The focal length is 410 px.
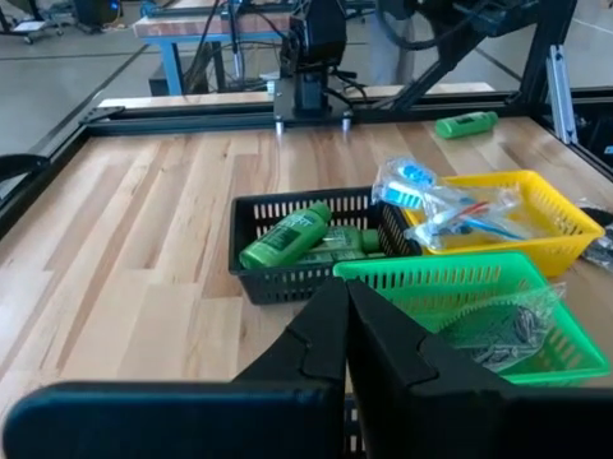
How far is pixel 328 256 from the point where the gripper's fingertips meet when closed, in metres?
0.268

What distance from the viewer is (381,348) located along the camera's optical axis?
70 mm

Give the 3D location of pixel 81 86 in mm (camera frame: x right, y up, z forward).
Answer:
(-1989, 1268, 3641)

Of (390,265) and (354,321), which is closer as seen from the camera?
(354,321)

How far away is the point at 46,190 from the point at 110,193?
3.59 inches

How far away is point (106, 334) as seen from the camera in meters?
0.346

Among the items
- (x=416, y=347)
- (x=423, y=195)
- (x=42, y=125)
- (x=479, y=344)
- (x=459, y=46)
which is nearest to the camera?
(x=416, y=347)

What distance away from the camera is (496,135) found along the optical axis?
63.9 cm

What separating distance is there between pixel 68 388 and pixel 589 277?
1.477 ft

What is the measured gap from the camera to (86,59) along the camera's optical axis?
4383 mm

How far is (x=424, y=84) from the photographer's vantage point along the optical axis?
0.655 metres

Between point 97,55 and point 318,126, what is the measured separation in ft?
15.697

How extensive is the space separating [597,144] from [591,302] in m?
0.483

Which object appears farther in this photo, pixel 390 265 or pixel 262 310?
pixel 262 310

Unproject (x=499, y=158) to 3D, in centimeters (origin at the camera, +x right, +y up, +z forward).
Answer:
(27.0, 9.9, 57.6)

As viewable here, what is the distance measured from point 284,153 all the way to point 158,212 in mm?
204

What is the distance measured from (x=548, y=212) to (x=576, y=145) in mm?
265

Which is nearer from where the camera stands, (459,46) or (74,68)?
(459,46)

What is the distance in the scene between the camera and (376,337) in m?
0.074

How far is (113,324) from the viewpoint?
0.355m

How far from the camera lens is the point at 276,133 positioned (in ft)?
2.193

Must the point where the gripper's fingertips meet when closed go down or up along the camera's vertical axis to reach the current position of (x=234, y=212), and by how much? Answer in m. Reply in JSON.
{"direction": "up", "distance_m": 0.036}

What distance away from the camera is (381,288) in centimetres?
33.4

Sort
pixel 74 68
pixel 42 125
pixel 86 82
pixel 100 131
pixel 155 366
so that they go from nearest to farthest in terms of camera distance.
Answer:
1. pixel 155 366
2. pixel 100 131
3. pixel 42 125
4. pixel 86 82
5. pixel 74 68

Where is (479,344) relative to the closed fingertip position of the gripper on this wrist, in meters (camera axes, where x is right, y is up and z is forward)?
(0.102, -0.055, 0.156)

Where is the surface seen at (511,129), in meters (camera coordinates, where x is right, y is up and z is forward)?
(0.325, 0.159, 0.655)

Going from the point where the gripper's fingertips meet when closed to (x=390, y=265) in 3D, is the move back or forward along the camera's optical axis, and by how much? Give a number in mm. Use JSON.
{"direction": "forward", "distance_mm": 213}
